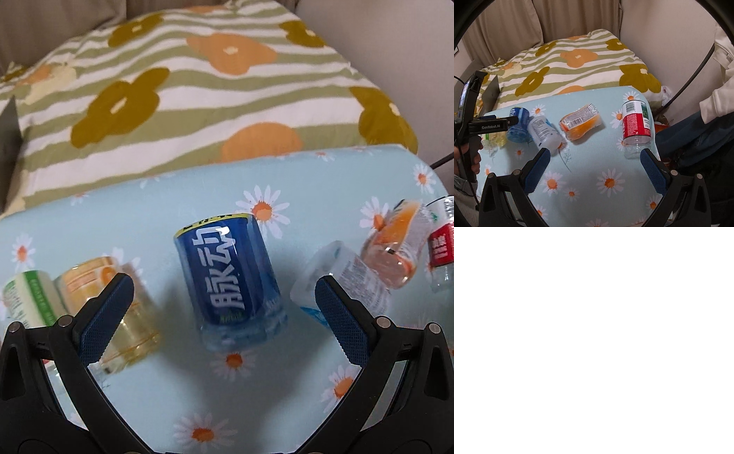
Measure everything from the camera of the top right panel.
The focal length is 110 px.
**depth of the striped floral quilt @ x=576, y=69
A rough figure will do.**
~0.68 meters

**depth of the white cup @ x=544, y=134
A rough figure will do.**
~0.21 meters

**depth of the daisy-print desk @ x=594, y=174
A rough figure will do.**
~0.22 meters

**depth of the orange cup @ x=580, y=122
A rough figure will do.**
~0.22 meters

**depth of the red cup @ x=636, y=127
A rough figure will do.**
~0.21 meters

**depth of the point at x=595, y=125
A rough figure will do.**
~0.24 meters

